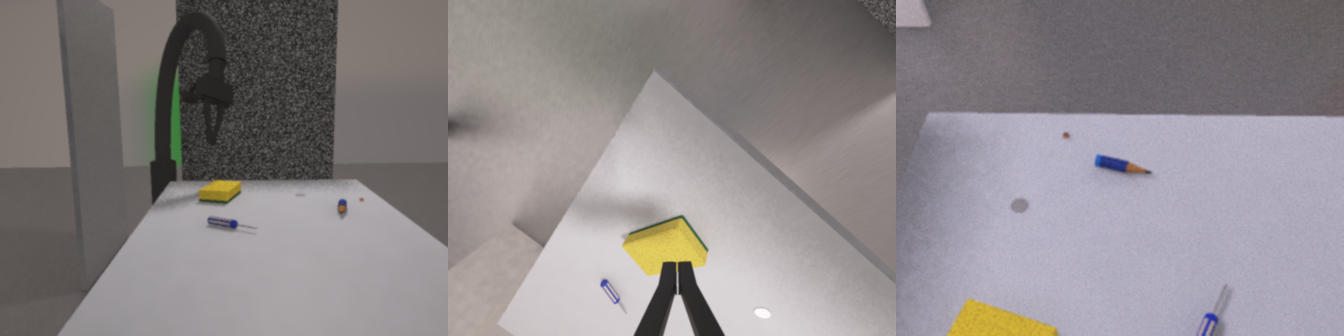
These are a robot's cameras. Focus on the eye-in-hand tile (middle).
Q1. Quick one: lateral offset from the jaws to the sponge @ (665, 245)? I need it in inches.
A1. Best guess: 0.5 inches left.

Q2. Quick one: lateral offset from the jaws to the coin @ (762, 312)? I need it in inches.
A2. Best guess: 5.5 inches right.

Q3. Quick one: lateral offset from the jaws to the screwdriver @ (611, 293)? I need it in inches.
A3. Best guess: 5.1 inches left.

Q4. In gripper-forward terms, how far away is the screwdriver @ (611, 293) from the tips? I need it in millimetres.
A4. 223 millimetres more.

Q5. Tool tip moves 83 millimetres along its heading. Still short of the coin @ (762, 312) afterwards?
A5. Yes

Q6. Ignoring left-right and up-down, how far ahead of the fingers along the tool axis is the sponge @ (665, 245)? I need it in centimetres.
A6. 11.5 centimetres along the approach axis.

